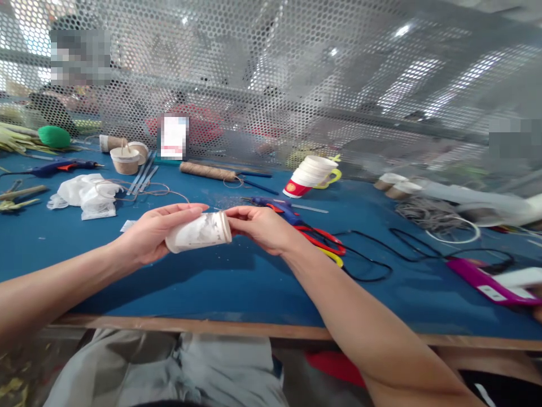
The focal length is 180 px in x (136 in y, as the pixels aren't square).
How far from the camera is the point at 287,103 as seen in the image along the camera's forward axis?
2346 millimetres

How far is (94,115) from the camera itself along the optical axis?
0.365m

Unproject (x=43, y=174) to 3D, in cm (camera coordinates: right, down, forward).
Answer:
(-47.4, -8.4, 23.6)

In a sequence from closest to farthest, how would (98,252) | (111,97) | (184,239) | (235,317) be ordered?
(98,252)
(184,239)
(235,317)
(111,97)

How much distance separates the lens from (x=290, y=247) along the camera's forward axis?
0.784 ft

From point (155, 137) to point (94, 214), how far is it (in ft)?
1.316

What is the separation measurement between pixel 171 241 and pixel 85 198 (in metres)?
0.221

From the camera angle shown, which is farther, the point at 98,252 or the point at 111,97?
the point at 111,97

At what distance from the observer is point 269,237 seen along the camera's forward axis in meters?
0.241

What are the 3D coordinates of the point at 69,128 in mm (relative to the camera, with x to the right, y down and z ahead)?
(-582, -308, 355)

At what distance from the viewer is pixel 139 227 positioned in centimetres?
15.8

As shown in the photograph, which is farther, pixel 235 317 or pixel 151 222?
pixel 235 317

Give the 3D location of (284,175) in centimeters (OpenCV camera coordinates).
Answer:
(3.9, -12.8, 69.7)

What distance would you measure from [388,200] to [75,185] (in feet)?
2.998

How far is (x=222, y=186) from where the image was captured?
1.570 ft

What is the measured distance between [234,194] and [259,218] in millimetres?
231

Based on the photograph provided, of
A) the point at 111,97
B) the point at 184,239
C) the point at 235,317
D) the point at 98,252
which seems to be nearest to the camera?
the point at 98,252

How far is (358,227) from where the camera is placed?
1.786ft

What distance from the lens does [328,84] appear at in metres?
2.415

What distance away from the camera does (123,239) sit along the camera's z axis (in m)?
0.146

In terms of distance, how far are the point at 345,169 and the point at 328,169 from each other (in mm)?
463

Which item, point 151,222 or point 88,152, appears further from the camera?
point 88,152

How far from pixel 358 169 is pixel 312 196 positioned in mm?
439
